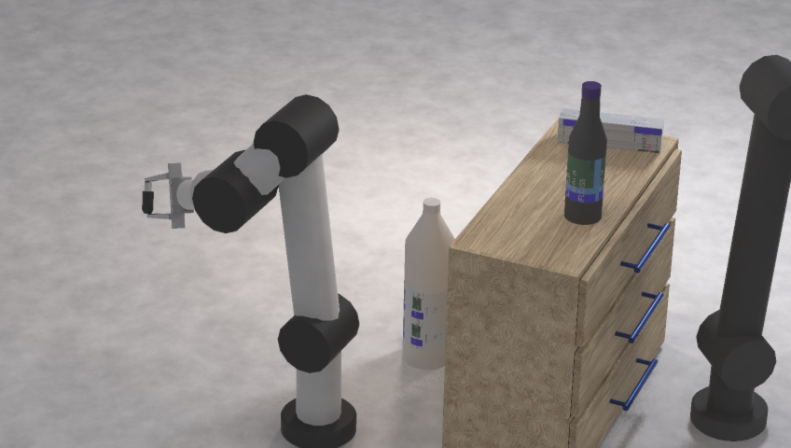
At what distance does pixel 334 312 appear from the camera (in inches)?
142.49

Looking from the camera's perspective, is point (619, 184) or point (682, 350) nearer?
point (619, 184)

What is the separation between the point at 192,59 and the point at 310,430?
5.050ft

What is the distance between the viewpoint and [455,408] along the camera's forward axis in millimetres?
3616

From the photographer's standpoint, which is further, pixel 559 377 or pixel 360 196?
pixel 360 196

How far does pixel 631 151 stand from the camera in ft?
12.39

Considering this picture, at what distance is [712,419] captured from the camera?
3.74 metres

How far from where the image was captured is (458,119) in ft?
15.69

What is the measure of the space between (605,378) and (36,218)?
4.210 feet

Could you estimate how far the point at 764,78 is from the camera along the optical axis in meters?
3.49

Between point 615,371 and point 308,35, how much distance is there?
1.69 metres

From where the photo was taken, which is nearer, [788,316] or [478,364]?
[478,364]

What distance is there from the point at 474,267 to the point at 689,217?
41.57 inches

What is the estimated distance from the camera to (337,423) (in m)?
3.71

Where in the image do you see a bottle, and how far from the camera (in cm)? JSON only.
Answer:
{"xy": [426, 288], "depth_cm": 384.3}

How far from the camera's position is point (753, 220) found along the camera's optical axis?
140.90 inches

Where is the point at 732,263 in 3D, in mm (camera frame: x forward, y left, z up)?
(3637, -548, -64)

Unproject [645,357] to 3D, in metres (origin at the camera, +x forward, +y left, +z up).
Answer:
(3.886, -0.433, -0.232)
